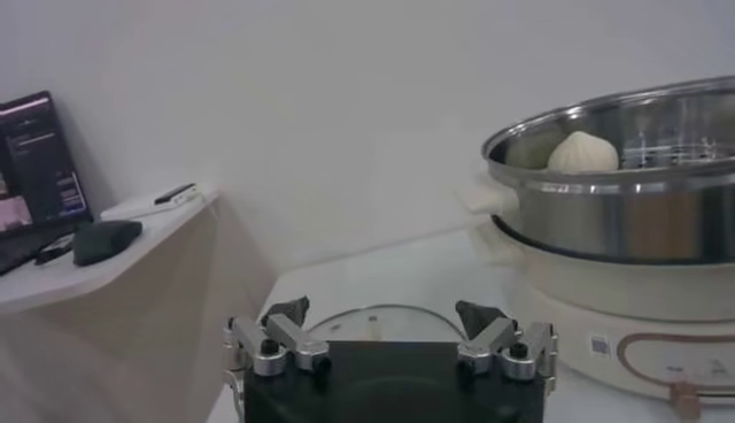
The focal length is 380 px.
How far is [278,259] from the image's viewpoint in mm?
790

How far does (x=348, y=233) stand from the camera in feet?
2.503

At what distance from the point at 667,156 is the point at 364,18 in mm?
484

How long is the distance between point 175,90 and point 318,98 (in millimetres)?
266

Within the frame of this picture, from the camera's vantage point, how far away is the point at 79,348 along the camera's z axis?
894 mm

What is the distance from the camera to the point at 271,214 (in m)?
0.758

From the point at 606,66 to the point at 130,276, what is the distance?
1015 mm

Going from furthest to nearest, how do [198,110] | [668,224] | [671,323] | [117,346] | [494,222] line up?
[117,346] → [198,110] → [494,222] → [671,323] → [668,224]

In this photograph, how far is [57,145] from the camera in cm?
70.3

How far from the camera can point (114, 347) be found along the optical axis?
34.93 inches

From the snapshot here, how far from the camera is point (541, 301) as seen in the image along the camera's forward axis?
0.378 metres

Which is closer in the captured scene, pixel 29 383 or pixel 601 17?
pixel 601 17

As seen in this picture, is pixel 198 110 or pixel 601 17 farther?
pixel 198 110

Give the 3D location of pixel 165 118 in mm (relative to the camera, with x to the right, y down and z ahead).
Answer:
(-383, -177, 707)

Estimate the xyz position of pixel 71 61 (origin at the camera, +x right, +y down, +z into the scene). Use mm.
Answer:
(-543, -276, 682)

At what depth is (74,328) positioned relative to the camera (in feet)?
2.869

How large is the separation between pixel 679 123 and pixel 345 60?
487mm

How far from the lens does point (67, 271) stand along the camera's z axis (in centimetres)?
47.2

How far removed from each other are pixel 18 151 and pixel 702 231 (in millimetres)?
1009

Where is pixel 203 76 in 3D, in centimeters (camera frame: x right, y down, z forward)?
(-29.9, -24.6, 67.8)

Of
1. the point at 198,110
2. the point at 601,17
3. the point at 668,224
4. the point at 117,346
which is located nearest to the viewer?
the point at 668,224

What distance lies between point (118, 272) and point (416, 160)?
0.497m

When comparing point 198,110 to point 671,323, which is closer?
point 671,323
